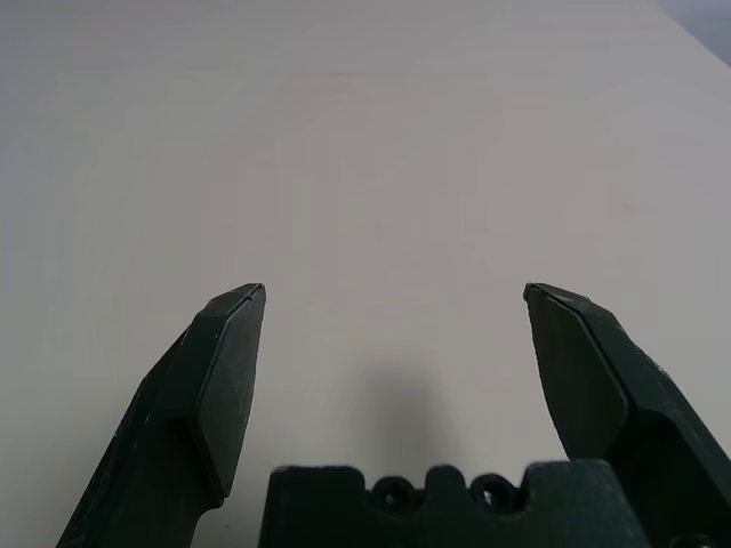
Operator: quick q: the surface at (348, 522) under 0.1 meters from the cam? Yes or no?
Robot: yes
Operator: Estimate the real-world distance between the surface at (166, 393) and the surface at (166, 506). Measure in m. Answer in a sentence.
Robot: The surface at (166, 393) and the surface at (166, 506) sit about 0.018 meters from each other.
Operator: Say how far the surface at (525, 333) is from the surface at (130, 462). Measure in m. Answer in a sentence.
Robot: The actual distance between the surface at (525, 333) and the surface at (130, 462) is close to 0.180 meters.
Operator: The surface at (525, 333) and the surface at (166, 506): which of them is farther from the lens? Answer in a sentence.
Robot: When the surface at (525, 333) and the surface at (166, 506) are compared by camera distance, the farther is the surface at (525, 333).
Operator: Any idea how far the surface at (348, 522) is from the surface at (225, 391) in m? Answer in a sentence.
Robot: The direct distance between the surface at (348, 522) and the surface at (225, 391) works out to 0.042 meters.
Operator: The surface at (225, 391): less than 0.06 meters from camera? Yes or no?
Robot: no
Operator: Checking: how far is the surface at (130, 462) from my camera right now in m? Answer in a sentence.
Robot: As far as I can tell, the surface at (130, 462) is 0.065 meters from the camera.
Operator: Please report the distance between the lens and the surface at (166, 393). Measure in m. Answer in a sentence.
Robot: The depth of the surface at (166, 393) is 0.076 meters.
